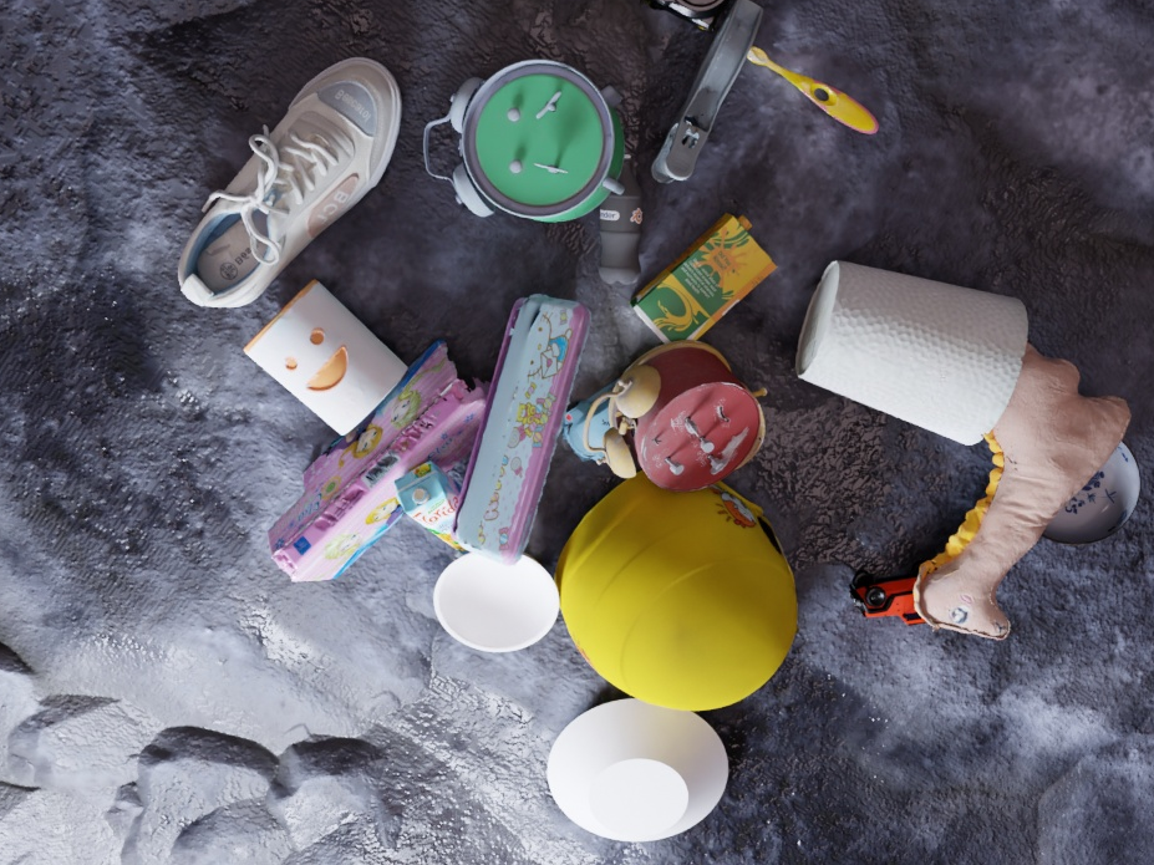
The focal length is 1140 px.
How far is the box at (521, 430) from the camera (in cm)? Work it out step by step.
Edge pixels: (554, 296), (483, 555)
Actual size ≈ 21.8 cm
Apparent size = sqrt((554 - 483)^2 + (555 - 296)^2) = 269 px
Distance = focal length * actual size / apparent size = 1140 * 21.8 / 269 = 92.4 cm
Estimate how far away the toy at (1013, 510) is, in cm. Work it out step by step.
Edge pixels: (1075, 366), (947, 630)
Actual size ≈ 26.4 cm
Apparent size = sqrt((1075 - 947)^2 + (630 - 366)^2) = 293 px
Distance = focal length * actual size / apparent size = 1140 * 26.4 / 293 = 102.7 cm
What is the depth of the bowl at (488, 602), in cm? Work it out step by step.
Edge pixels: (432, 601), (559, 601)
Actual size ≈ 11.5 cm
Apparent size = 559 - 432 = 127 px
Distance = focal length * actual size / apparent size = 1140 * 11.5 / 127 = 103.2 cm
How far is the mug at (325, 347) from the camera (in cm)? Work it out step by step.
Edge pixels: (277, 313), (375, 407)
Actual size ≈ 11.3 cm
Apparent size = sqrt((375 - 277)^2 + (407 - 313)^2) = 136 px
Distance = focal length * actual size / apparent size = 1140 * 11.3 / 136 = 94.7 cm
